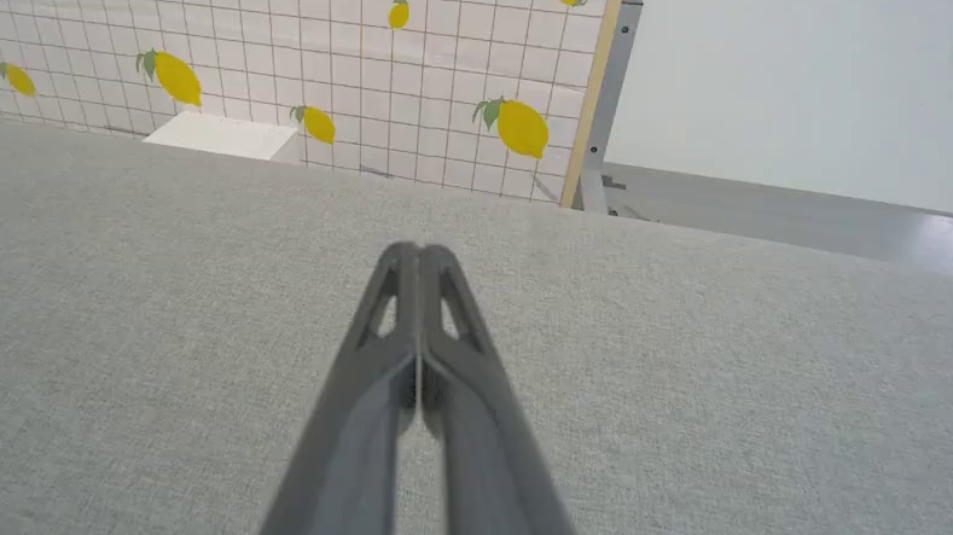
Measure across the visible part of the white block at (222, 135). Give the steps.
Physical span ≈ 24.3 cm
Endpoints: (160, 126), (299, 146)
Apparent span = √((299 - 160)² + (146 - 126)²) = 140 px
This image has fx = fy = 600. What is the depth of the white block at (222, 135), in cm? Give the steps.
Distance = focal length · physical span / apparent span = 600 · 24.3 / 140 = 104.1 cm
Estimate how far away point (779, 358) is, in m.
0.314
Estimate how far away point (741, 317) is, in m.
0.343
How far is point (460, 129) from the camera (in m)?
0.949
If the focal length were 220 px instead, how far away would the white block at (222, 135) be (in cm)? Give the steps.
Distance = focal length · physical span / apparent span = 220 · 24.3 / 140 = 38.2 cm
